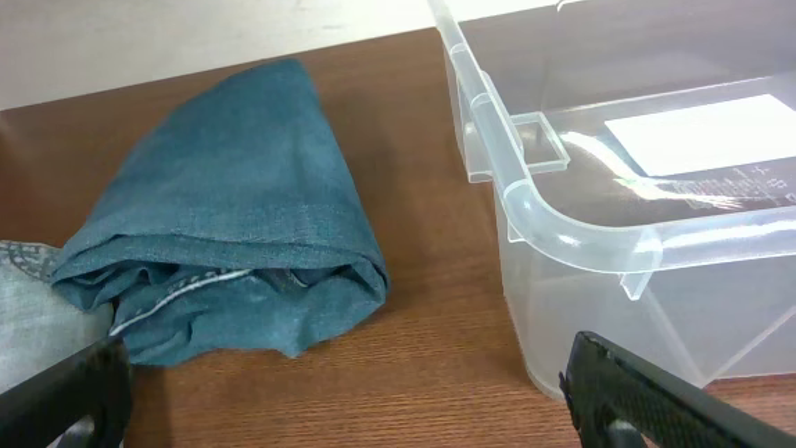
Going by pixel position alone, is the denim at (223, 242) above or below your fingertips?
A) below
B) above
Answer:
B
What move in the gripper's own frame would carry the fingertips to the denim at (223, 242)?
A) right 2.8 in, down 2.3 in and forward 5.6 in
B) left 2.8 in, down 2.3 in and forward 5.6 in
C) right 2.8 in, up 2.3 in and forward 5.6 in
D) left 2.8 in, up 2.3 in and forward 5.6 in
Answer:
B
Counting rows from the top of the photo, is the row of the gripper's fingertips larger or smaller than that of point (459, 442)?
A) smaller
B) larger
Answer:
A
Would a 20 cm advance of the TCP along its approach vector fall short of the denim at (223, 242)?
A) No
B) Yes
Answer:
A
